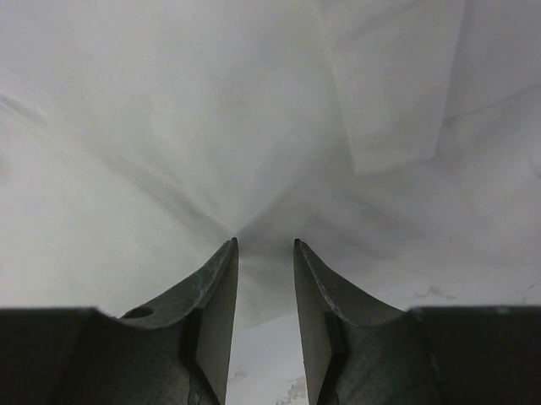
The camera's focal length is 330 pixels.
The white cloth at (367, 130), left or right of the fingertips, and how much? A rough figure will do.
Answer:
40 millimeters right
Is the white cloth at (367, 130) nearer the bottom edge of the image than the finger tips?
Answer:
no
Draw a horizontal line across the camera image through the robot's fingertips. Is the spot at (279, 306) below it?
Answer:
yes
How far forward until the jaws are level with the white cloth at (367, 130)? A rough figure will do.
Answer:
23 millimeters
